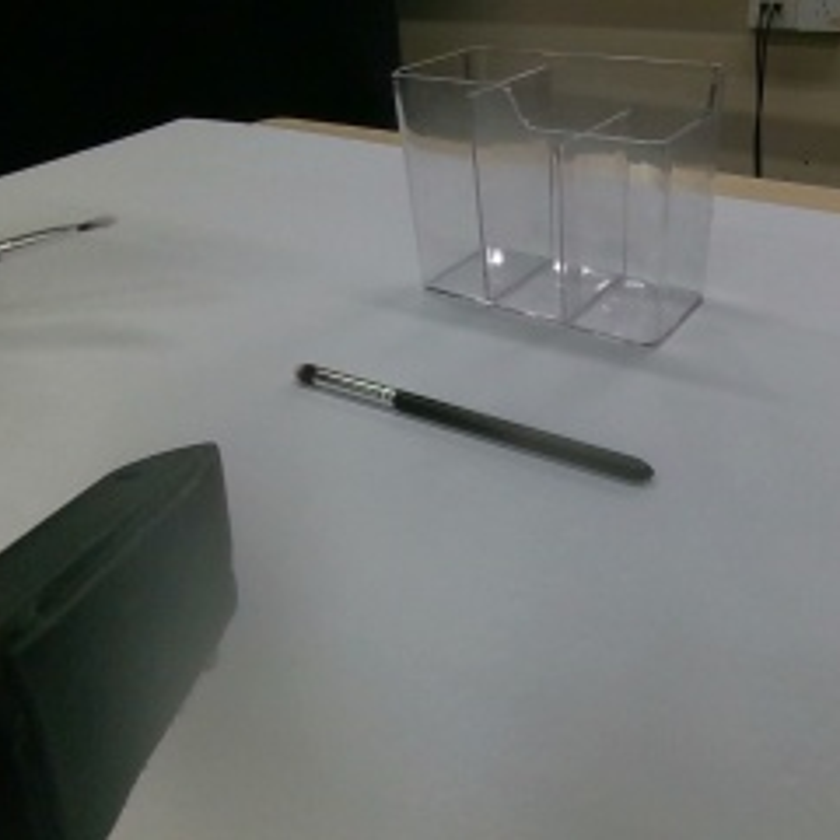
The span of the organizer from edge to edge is 13 centimeters.
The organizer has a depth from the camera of 29 centimeters.
